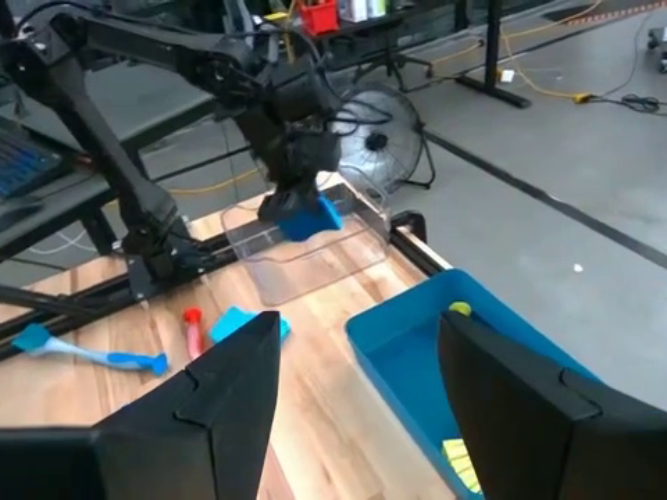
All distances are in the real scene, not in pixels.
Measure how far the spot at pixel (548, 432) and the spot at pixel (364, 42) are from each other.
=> 3748 mm
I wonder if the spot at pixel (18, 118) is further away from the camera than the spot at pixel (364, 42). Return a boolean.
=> false
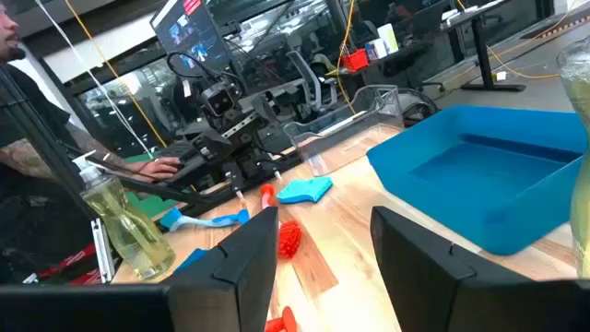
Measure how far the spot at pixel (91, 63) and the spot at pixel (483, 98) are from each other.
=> 3990 mm
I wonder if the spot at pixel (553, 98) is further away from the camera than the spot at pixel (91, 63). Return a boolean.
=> false
